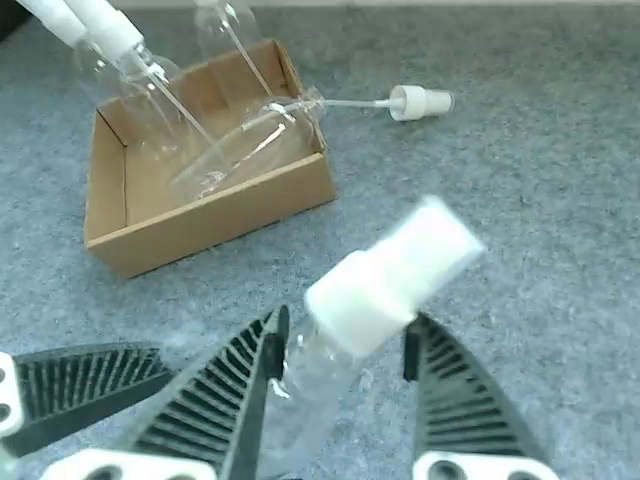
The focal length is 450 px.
Q: The spot at pixel (485, 285) is how far from the camera?
A: Estimated at 239 mm.
Q: The spot at pixel (447, 77) further away than the spot at pixel (586, 202)?
A: Yes.
Q: How distant is the spot at pixel (586, 202) from the spot at pixel (494, 367)?
A: They're about 112 mm apart.
Q: What's the length of the vector from the spot at pixel (248, 337) to the spot at pixel (146, 231)?
A: roughly 176 mm
Q: From where this photo was taken, how far away is the spot at pixel (494, 367)?
A: The depth is 215 mm.
Q: Is the camera closer to the spot at pixel (248, 337) than to the spot at pixel (34, 82)?
A: Yes.
Q: distance from camera to the spot at pixel (146, 231)?
A: Close to 266 mm.
